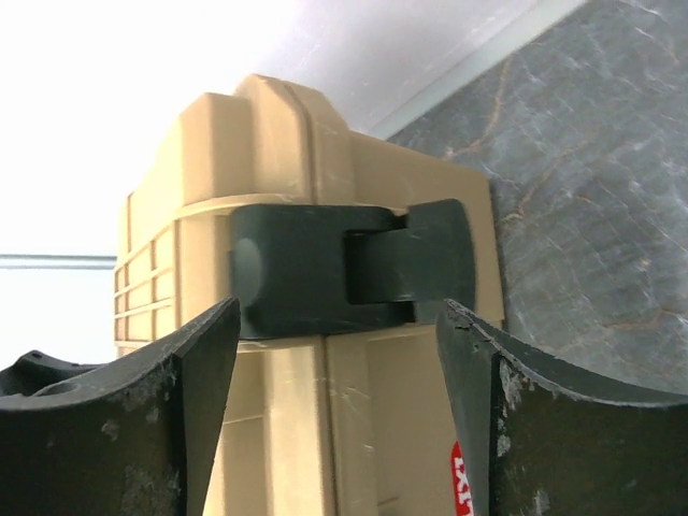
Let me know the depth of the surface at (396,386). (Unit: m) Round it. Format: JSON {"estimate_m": 0.20}
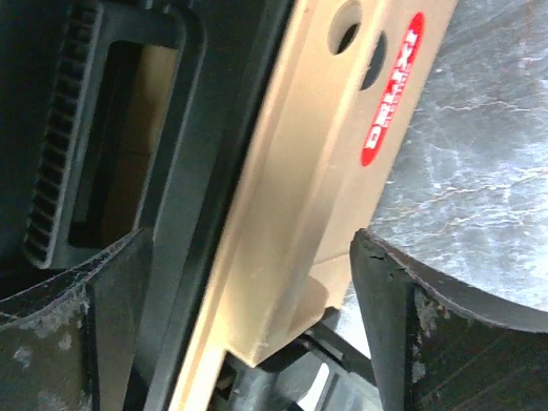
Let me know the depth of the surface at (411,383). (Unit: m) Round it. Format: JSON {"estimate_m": 0.10}
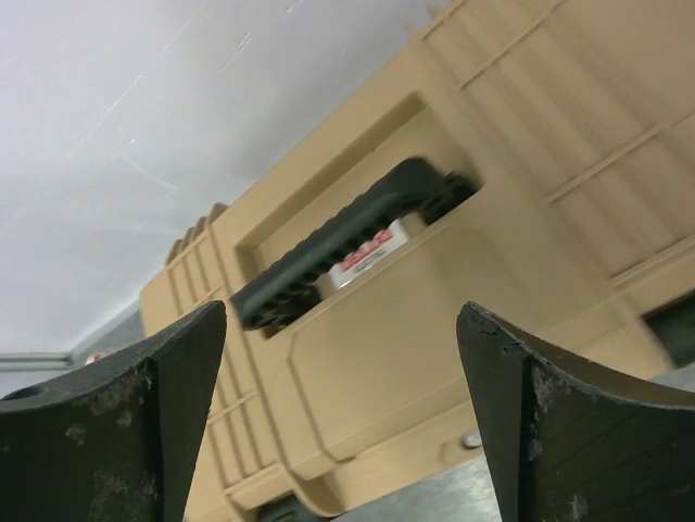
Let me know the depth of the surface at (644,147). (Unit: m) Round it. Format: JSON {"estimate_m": 0.18}
